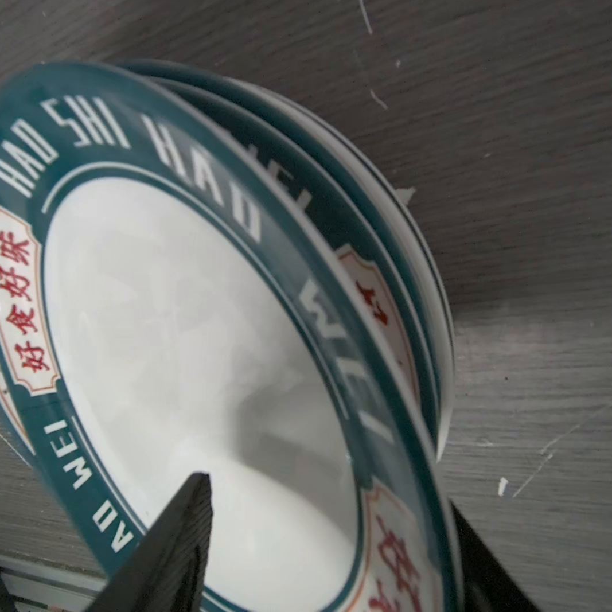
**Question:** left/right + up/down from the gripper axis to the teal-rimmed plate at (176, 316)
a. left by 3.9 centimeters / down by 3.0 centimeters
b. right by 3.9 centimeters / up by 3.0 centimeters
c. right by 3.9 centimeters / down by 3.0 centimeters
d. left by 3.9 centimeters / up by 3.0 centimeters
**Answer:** d. left by 3.9 centimeters / up by 3.0 centimeters

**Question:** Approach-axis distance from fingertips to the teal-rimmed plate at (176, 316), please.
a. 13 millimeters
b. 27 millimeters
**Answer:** b. 27 millimeters

